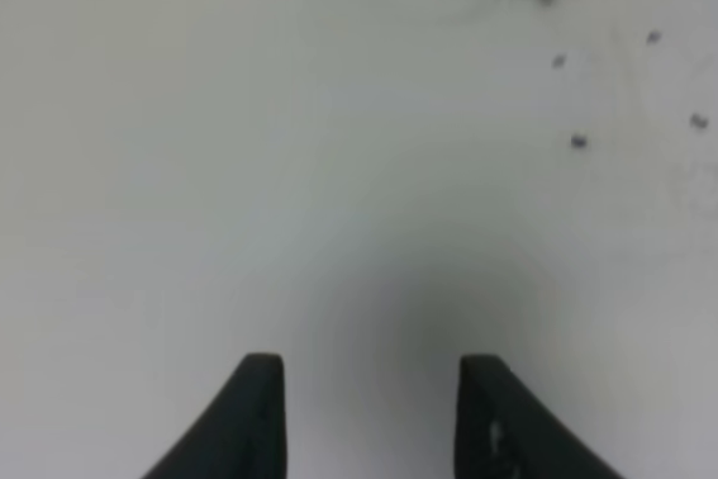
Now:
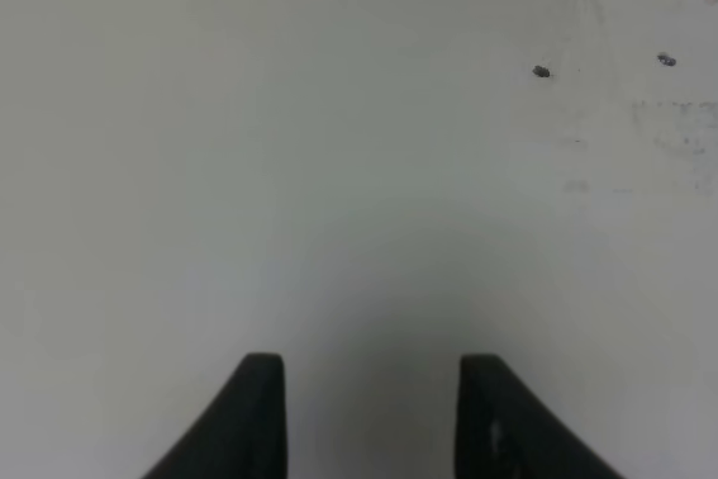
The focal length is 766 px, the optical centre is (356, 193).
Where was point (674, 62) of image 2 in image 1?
[706, 122]
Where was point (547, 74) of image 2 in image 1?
[584, 142]
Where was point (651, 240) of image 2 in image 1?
[694, 307]
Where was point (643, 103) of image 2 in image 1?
[679, 168]
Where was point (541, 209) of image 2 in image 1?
[589, 284]
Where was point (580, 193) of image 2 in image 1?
[625, 265]
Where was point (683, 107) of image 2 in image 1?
[716, 169]
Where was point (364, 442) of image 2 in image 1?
out of view
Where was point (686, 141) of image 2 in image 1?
out of view
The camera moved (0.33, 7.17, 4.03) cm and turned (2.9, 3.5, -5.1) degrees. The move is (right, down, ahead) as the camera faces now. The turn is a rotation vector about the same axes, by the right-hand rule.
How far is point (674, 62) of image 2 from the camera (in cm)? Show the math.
In image 1: (706, 122)
Lens distortion: small
With the camera's turn undone = (706, 122) rotated by (-2.9, -3.5, 5.1) degrees = (653, 191)
Disparity in y = 191 - 62 = 129 px
Pixels from centre = 191 - 193 = -2 px
Depth = (focal length × move down - pixels from centre × move ahead) / disparity = (766 × 7.17 - (-2) × 4.03) / 129 = (5492.22 - (-8.06)) / 129 = 5500.28 / 129 = 42.6 cm
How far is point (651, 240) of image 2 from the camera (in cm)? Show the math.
In image 1: (694, 307)
Lens distortion: small
With the camera's turn undone = (694, 307) rotated by (-2.9, -3.5, 5.1) degrees = (630, 371)
Disparity in y = 371 - 240 = 131 px
Pixels from centre = 371 - 193 = 178 px
Depth = (focal length × move down - pixels from centre × move ahead) / disparity = (766 × 7.17 - 178 × 4.03) / 131 = (5492.22 - 717.34) / 131 = 4774.88 / 131 = 36.4 cm
